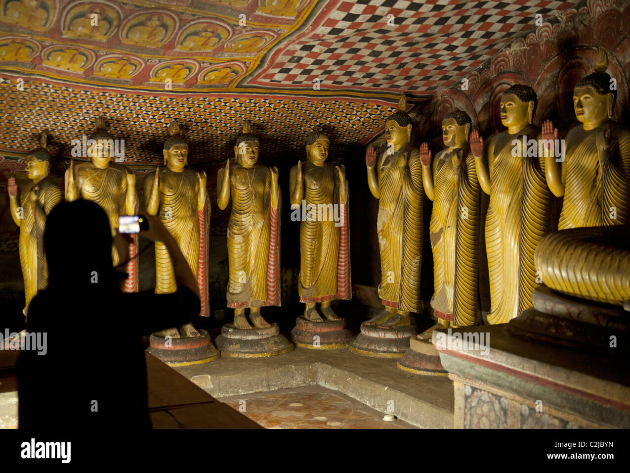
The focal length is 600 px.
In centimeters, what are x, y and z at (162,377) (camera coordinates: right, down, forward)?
(-65, 60, 257)

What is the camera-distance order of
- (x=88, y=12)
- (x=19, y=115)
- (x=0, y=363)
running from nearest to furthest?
(x=0, y=363)
(x=88, y=12)
(x=19, y=115)

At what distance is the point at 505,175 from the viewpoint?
4.57m

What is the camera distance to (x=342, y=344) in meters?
5.85

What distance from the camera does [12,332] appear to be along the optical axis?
5.82m

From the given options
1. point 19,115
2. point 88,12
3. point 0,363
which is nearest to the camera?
point 0,363

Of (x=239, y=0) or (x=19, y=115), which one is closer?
(x=239, y=0)

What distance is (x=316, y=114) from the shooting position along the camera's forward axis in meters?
6.11

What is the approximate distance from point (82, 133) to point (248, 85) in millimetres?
1592

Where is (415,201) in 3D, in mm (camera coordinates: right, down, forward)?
(902, -312, 5399)

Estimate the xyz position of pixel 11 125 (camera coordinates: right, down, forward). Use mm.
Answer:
(-2580, -942, 5139)

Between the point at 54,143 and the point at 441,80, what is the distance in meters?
3.69

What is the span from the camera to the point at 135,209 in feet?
17.9

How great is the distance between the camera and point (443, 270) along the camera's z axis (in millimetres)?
5160

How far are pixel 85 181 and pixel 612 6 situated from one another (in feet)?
14.4

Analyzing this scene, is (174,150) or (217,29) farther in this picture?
(174,150)

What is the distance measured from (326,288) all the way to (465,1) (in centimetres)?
290

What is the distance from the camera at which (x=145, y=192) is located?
545 centimetres

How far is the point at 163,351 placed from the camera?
206 inches

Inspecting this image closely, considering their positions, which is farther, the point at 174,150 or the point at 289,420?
the point at 174,150

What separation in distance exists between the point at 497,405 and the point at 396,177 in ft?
11.2

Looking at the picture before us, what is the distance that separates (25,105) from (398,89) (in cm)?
336

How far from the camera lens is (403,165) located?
5.47 metres
